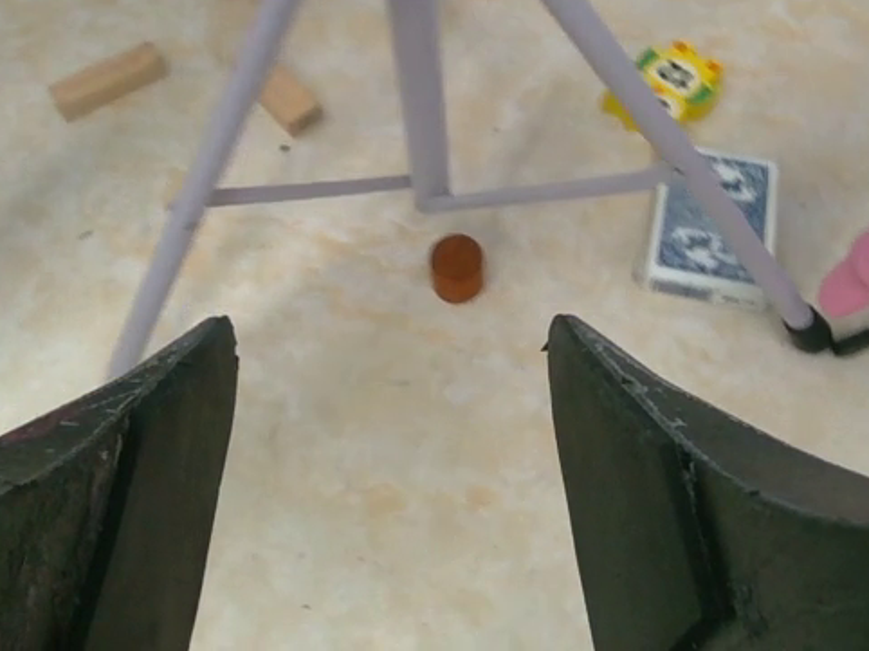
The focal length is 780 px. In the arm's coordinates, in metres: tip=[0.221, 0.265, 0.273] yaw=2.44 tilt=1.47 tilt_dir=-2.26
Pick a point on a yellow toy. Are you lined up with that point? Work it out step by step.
Yellow toy: pixel (680, 74)
Going straight down, the gripper lands at: (447, 583)
Gap right in the picture ~ 0.155 m
Gap up in the picture ~ 0.286 m
Picture right, in the arm's axes = (cos(yaw), sin(yaw)) = (cos(2.44), sin(2.44)) = (-0.764, 0.645)
Picture up, in the arm's axes = (-sin(yaw), cos(yaw)) = (-0.645, -0.764)
Move = gap right * picture right + gap up * picture up = 0.155 * (-0.764, 0.645) + 0.286 * (-0.645, -0.764) = (-0.303, -0.119) m
New position = tip + move = (0.221, 0.265) + (-0.303, -0.119) = (-0.082, 0.146) m
Distance to move = sqrt((-0.303)**2 + (-0.119)**2) = 0.326 m
Lined up (within 0.02 m)? 0.326 >= 0.02, so no
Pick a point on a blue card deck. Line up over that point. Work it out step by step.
Blue card deck: pixel (691, 267)
Going straight down, the gripper lands at: (447, 583)
Gap right in the picture ~ 0.136 m
Gap up in the picture ~ 0.150 m
Picture right, in the arm's axes = (cos(yaw), sin(yaw)) = (cos(2.44), sin(2.44)) = (-0.764, 0.645)
Picture up, in the arm's axes = (-sin(yaw), cos(yaw)) = (-0.645, -0.764)
Move = gap right * picture right + gap up * picture up = 0.136 * (-0.764, 0.645) + 0.150 * (-0.645, -0.764) = (-0.201, -0.027) m
New position = tip + move = (0.221, 0.265) + (-0.201, -0.027) = (0.020, 0.238) m
Distance to move = sqrt((-0.201)**2 + (-0.027)**2) = 0.203 m
Already lined up (within 0.02 m)? 0.203 >= 0.02, so no
